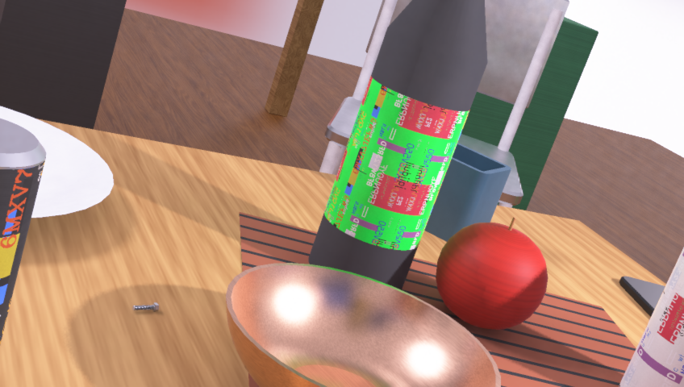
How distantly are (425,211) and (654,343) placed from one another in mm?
183

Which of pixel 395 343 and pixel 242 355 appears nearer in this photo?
pixel 242 355

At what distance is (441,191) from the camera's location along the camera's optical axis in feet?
2.91

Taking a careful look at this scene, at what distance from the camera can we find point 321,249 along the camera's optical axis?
71.4 centimetres

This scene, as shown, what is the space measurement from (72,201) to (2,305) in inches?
10.29

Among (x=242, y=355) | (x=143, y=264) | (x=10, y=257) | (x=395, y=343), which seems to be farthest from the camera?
(x=143, y=264)

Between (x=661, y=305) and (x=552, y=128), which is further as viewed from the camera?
(x=552, y=128)

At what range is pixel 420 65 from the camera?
0.66 m

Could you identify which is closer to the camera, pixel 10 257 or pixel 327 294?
pixel 10 257

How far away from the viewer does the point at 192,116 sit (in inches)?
136.76

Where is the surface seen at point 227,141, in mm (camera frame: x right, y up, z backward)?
(-398, 180, -3320)

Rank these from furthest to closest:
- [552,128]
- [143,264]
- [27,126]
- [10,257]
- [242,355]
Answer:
[552,128], [27,126], [143,264], [242,355], [10,257]

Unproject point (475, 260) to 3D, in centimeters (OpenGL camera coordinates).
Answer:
(9.5, -4.8, -68.4)

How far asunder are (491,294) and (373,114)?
15.3 cm

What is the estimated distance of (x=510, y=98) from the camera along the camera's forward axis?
2.33 m

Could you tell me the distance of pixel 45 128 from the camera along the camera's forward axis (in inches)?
29.75

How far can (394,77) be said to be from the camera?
0.67 metres

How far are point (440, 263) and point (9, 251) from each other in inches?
15.13

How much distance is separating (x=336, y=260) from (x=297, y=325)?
0.12 meters

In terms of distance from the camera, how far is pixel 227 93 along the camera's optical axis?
3973 millimetres

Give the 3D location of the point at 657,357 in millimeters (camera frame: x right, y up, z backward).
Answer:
(215, -112, -651)

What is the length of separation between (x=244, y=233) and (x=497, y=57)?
1.67m

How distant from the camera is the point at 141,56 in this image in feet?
13.40
